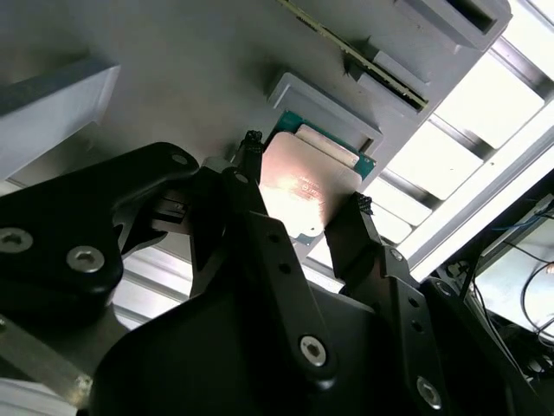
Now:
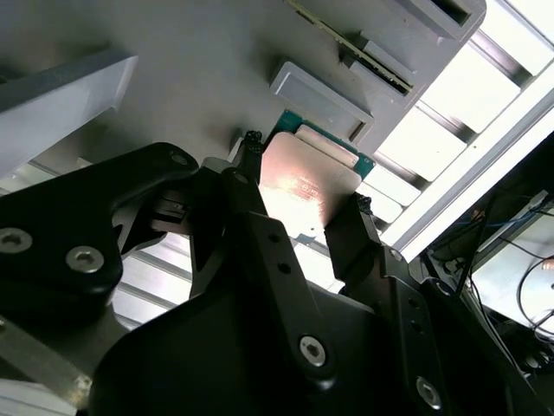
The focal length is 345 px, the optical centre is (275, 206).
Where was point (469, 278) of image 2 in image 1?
[472, 282]
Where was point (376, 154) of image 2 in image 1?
[385, 171]
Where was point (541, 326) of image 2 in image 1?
[545, 330]
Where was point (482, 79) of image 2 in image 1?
[502, 90]
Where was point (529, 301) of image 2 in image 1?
[533, 305]
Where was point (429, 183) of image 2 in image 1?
[441, 202]
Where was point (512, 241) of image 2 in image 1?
[517, 245]
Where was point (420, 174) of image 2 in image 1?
[431, 192]
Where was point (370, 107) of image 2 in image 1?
[378, 121]
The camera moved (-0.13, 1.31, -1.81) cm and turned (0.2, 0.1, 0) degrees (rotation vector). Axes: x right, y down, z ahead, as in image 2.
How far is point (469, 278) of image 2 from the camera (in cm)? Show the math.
In image 1: (472, 282)
Lens distortion: small
Corrected for the turn = (472, 282) rotated by (-0.2, -0.1, 0) degrees = (471, 283)
Parallax in y = 283 - 278 = 5 px, too small to triangulate
Depth ≈ 119.0 cm
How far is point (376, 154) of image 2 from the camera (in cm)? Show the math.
In image 1: (385, 171)
Lens distortion: small
Corrected for the turn = (385, 171) rotated by (-0.2, -0.1, 0) degrees = (384, 172)
Parallax in y = 172 - 154 = 18 px
Pixels from centre = 172 - 206 = -34 px
Depth = (focal length · move down - pixels from centre · move ahead) / parallax = (345 · 1.31 - (-34) · (-1.81)) / 18 = (451.95 - 61.54) / 18 = 390.41 / 18 = 21.7 cm
